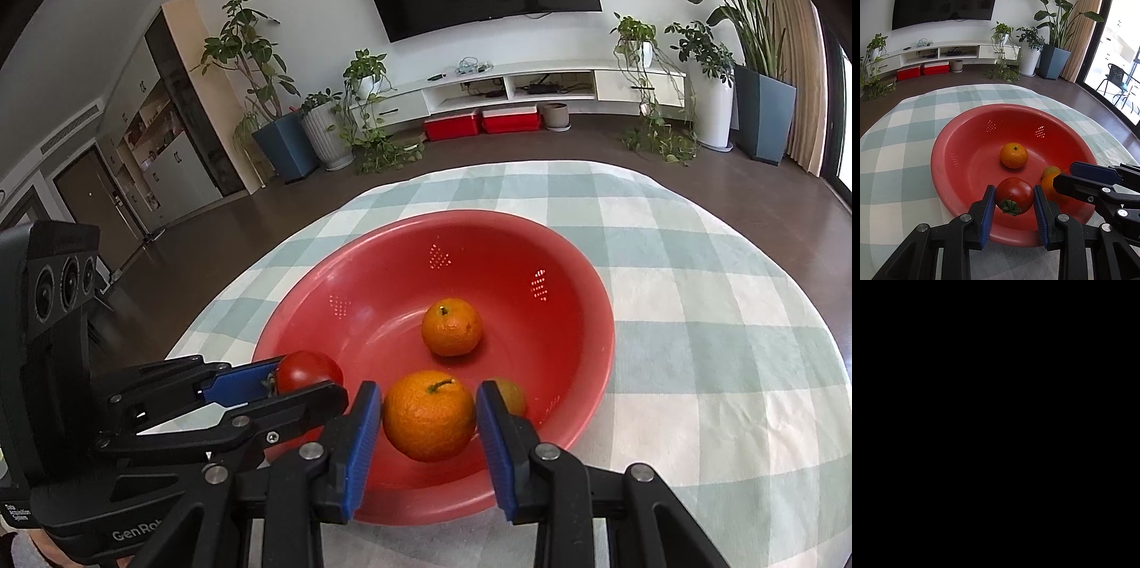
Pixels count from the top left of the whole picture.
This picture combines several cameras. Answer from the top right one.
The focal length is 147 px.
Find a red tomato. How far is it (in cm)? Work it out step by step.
Position in the image: (1014, 195)
Opposite edges: (1014, 176), (1014, 216)
Span in pixels = 216 - 176 = 40 px
True span ≈ 3.0 cm
Distance from the camera = focal length × true span / span in pixels = 147 × 3.0 / 40 = 11.0 cm
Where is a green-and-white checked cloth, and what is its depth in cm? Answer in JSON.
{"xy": [888, 152], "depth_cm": 17.2}
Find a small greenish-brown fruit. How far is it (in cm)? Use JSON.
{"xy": [1051, 170], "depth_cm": 18.8}
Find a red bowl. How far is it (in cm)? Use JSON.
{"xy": [952, 171], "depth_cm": 14.6}
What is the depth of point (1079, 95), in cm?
191.5
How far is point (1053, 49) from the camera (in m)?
1.605
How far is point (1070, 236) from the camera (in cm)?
6.1
